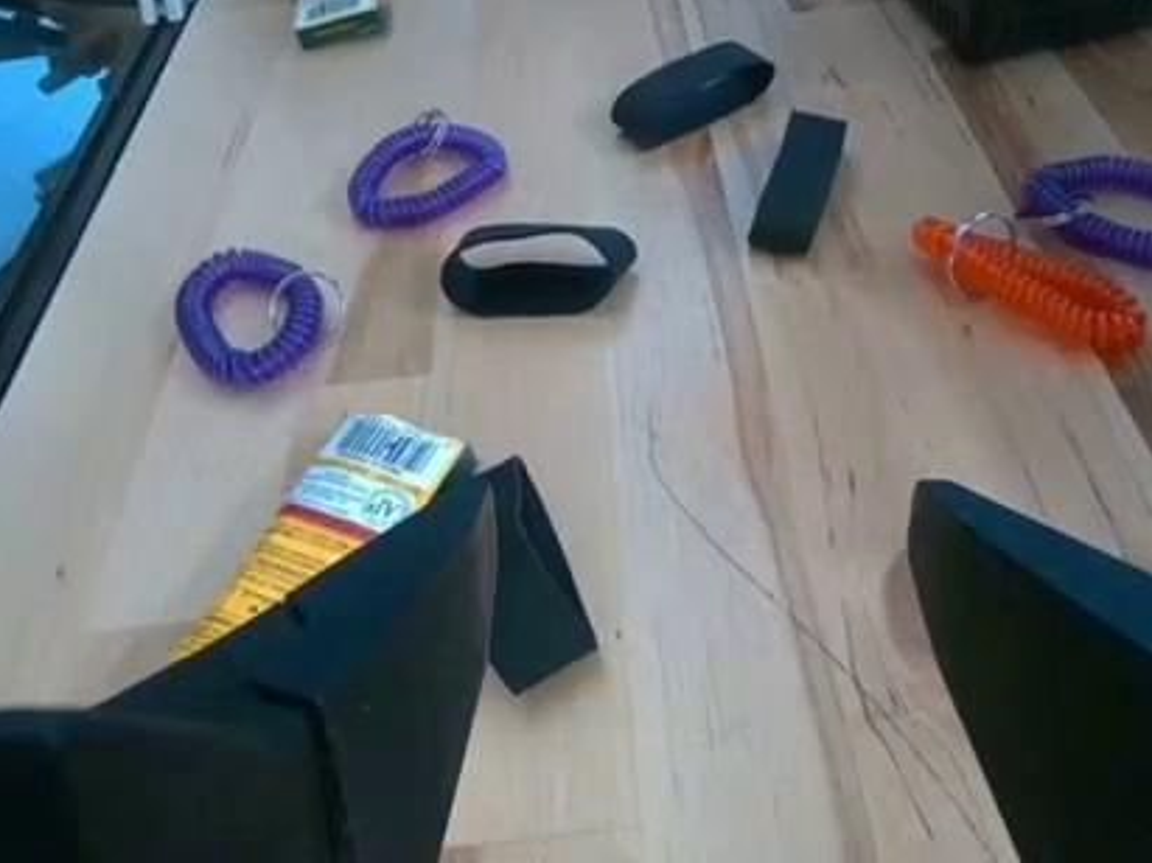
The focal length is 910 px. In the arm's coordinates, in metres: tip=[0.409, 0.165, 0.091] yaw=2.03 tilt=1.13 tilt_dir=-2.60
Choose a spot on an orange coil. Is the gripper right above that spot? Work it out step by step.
Orange coil: at (1069, 301)
Where the gripper would land: (768, 788)
Error right in the picture ≈ 0.093 m
Error up in the picture ≈ 0.117 m
Picture right, in the arm's axes = (cos(yaw), sin(yaw)) = (cos(2.03), sin(2.03)) = (-0.443, 0.896)
Picture up, in the arm's axes = (-sin(yaw), cos(yaw)) = (-0.896, -0.443)
Move = error right * picture right + error up * picture up = 0.093 * (-0.443, 0.896) + 0.117 * (-0.896, -0.443) = (-0.146, 0.031) m
Goal = tip + move = (0.409, 0.165) + (-0.146, 0.031) = (0.263, 0.196) m
Distance to move = sqrt((-0.146)^2 + 0.031^2) = 0.149 m
Lined up (within 0.02 m)? 0.149 >= 0.02, so no
